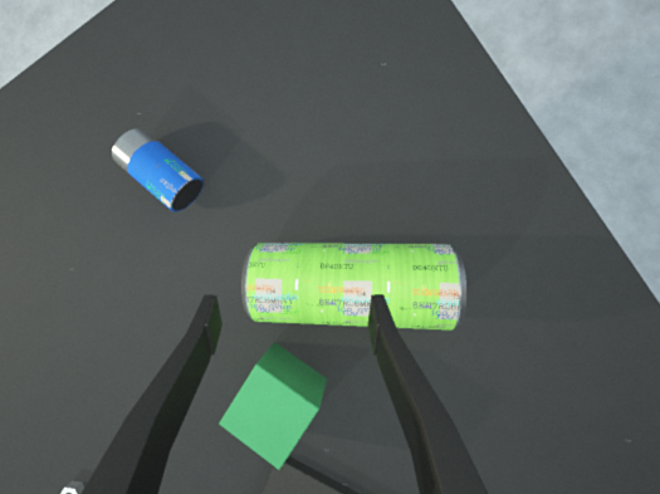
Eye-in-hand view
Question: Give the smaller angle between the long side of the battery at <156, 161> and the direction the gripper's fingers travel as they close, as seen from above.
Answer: approximately 39 degrees

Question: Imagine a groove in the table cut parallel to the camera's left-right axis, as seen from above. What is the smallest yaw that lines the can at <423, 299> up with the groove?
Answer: approximately 0 degrees

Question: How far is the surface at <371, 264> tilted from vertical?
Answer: approximately 55 degrees

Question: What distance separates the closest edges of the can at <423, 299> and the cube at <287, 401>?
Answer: approximately 2 cm

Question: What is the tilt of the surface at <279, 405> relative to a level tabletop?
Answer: approximately 0 degrees

